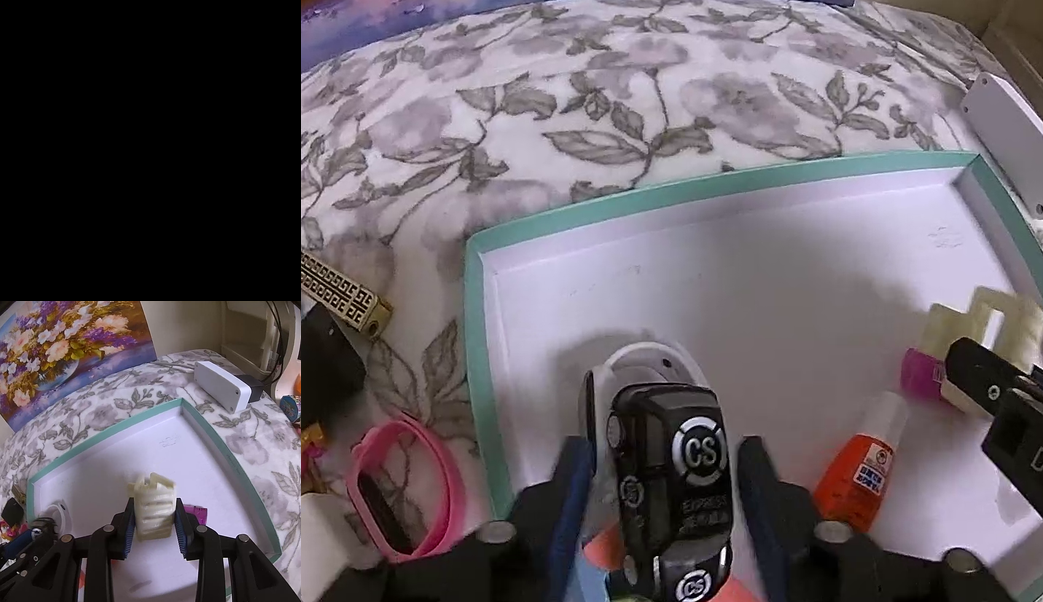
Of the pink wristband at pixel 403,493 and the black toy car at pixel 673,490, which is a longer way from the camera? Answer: the pink wristband
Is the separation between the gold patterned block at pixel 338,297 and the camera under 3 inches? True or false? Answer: false
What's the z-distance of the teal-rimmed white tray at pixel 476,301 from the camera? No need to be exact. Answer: 7 inches
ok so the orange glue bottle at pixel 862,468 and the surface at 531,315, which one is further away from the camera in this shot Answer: the surface at 531,315
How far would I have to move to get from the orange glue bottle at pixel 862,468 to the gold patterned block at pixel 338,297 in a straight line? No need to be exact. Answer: 10 inches
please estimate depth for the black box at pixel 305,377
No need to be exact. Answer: 5 inches
